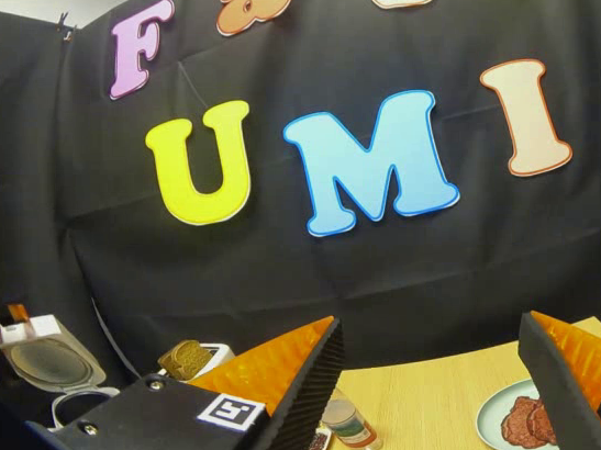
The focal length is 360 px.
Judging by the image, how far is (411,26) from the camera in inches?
28.14

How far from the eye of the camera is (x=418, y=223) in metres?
0.746

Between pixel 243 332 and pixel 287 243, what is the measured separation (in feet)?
1.056

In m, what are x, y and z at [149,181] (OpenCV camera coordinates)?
(-0.443, -0.116, 0.952)

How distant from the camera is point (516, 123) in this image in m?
0.648

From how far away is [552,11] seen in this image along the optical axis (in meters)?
0.584

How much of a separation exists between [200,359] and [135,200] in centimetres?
55.5

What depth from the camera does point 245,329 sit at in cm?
92.5

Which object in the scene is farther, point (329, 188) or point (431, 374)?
point (329, 188)

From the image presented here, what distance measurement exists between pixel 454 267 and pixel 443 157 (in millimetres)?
281

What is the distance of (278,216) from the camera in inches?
33.47

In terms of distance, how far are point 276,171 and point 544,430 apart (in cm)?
78.9

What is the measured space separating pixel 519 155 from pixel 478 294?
0.374 metres

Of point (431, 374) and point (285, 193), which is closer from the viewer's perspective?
point (431, 374)

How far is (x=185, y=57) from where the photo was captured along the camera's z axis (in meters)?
0.902

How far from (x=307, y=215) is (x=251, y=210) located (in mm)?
145

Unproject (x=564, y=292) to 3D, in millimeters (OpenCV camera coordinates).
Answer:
(577, 206, 638)

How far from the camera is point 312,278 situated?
84.1 cm

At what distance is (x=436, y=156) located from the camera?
0.718m

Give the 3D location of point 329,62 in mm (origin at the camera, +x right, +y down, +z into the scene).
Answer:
(47, -443, 782)

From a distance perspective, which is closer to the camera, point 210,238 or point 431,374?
point 431,374
